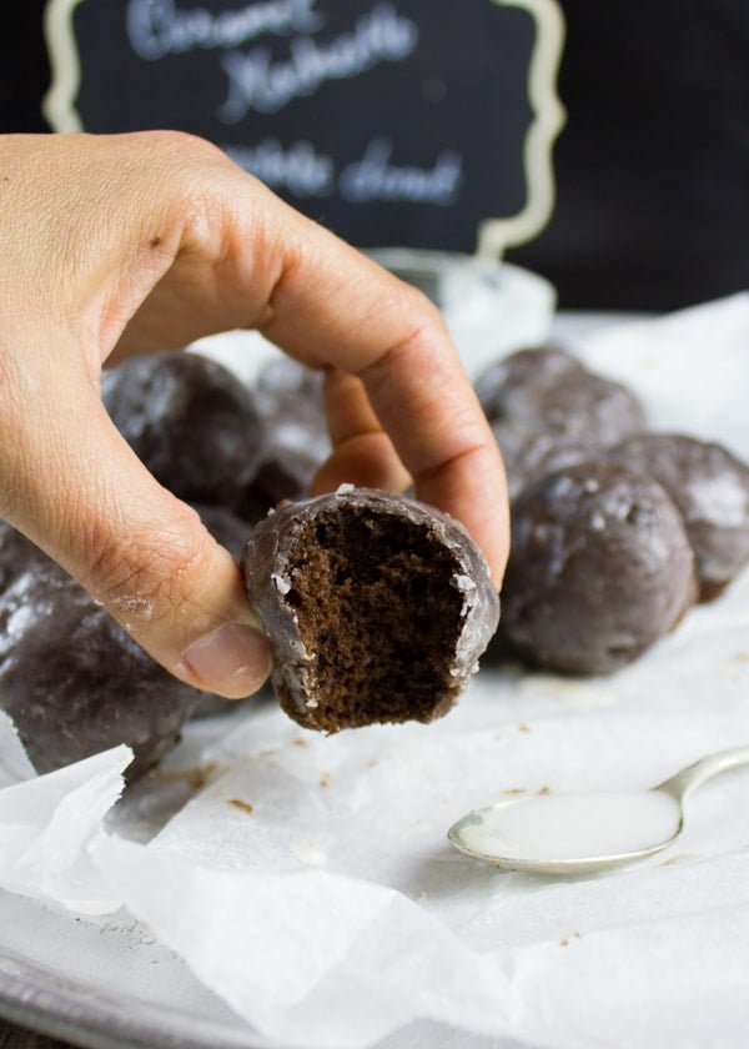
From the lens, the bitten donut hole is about 29.5 centimetres away.
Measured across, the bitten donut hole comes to 3.3 centimetres.
